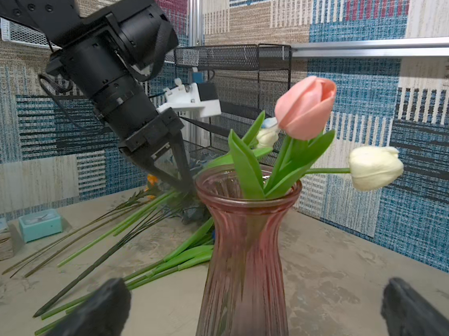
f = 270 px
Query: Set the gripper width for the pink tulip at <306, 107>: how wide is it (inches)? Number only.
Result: 1.3
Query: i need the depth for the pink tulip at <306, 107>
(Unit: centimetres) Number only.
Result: 16.7
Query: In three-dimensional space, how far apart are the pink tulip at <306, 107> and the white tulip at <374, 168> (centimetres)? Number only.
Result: 9.1
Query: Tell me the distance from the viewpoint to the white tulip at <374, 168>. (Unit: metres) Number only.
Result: 0.218
